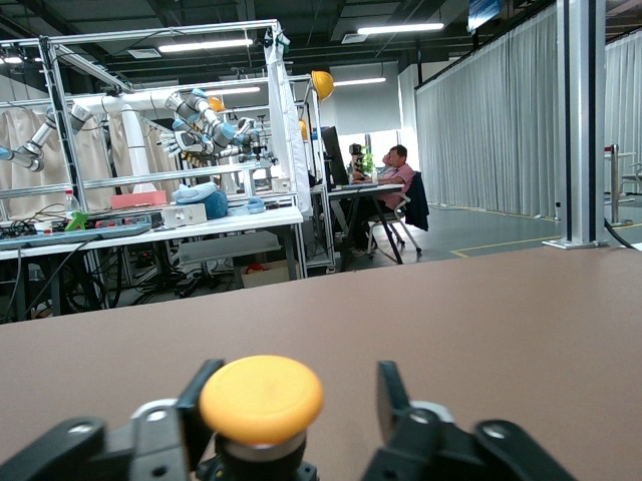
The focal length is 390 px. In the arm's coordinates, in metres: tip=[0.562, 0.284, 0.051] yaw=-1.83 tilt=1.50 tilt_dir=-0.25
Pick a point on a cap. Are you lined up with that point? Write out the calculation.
Cap: at (260, 397)
Spot straight below the gripper: below the image
Offset right in the image ≈ -0.006 m
Offset up in the image ≈ -0.044 m, after correcting for the viewing angle (in raw pixels, the point is above the landing spot)
Image right, in the arm's axes = (cos(yaw), sin(yaw)) = (cos(-1.83), sin(-1.83)) = (-0.256, -0.967)
Image up, in the arm's axes = (-sin(yaw), cos(yaw)) = (0.967, -0.256)
Move = offset right × image right + offset up × image up = -0.006 × (-0.256, -0.967) + (-0.044) × (0.967, -0.256) = (-0.041, 0.017) m
Goal = tip + move = (0.562, 0.284) + (-0.041, 0.017) = (0.521, 0.301) m
Length of the move = √((-0.041)² + 0.017²) = 0.044 m
Lined up (within 0.02 m)? 0.044 ≥ 0.02, so no
